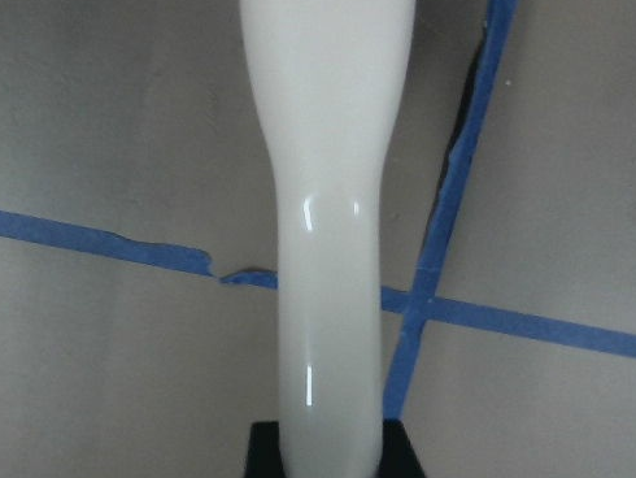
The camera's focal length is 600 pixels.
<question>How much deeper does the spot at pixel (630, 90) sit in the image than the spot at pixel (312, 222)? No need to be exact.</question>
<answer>about 88 millimeters</answer>
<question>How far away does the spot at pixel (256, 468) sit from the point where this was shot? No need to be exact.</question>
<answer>about 132 millimeters</answer>
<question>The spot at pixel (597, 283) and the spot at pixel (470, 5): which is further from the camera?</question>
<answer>the spot at pixel (597, 283)</answer>
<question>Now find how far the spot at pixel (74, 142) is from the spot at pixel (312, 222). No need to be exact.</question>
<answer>about 120 millimeters</answer>
